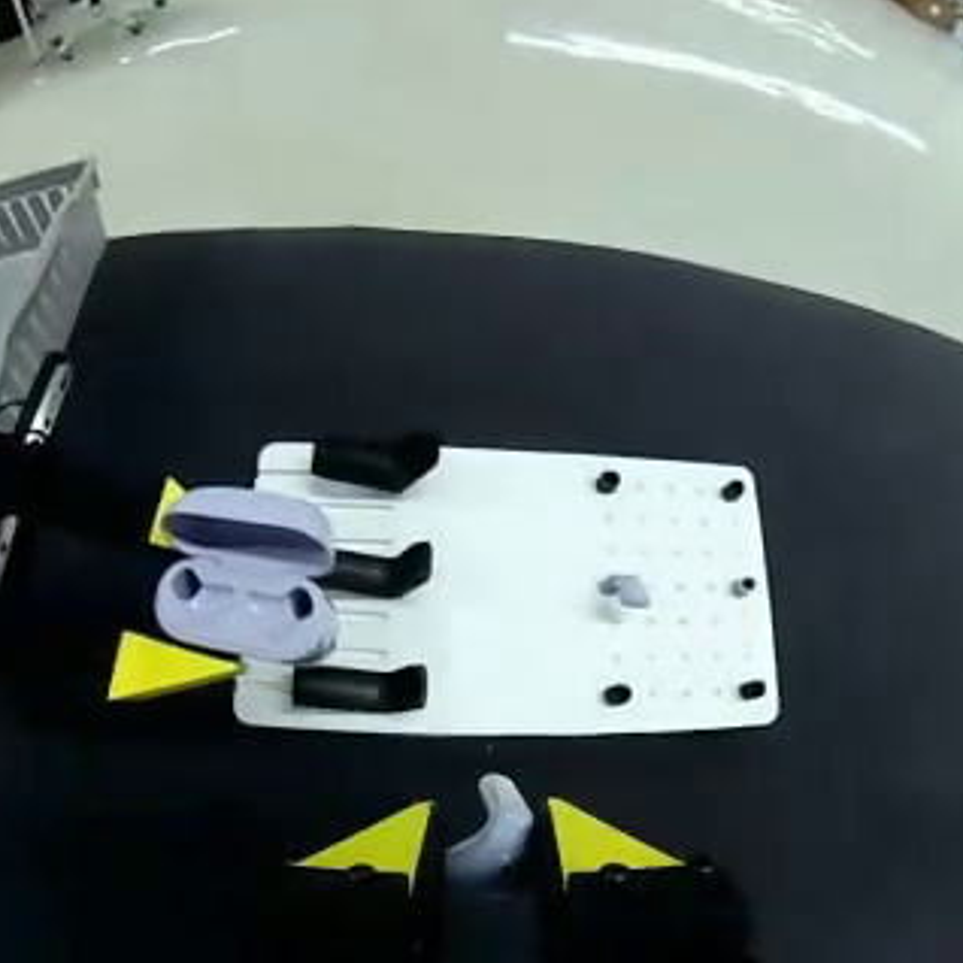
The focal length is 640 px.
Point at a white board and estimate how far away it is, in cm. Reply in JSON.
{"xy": [519, 637], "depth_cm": 33.2}
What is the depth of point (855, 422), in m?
0.413
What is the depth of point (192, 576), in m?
0.160
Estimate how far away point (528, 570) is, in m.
0.343
